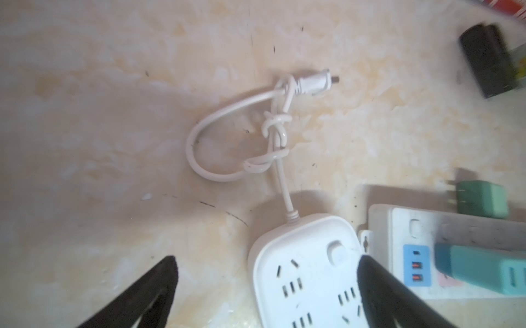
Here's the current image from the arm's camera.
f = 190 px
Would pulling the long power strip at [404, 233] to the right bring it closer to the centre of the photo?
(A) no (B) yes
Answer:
(A) no
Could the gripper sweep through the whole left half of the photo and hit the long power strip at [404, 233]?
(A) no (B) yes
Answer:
(A) no
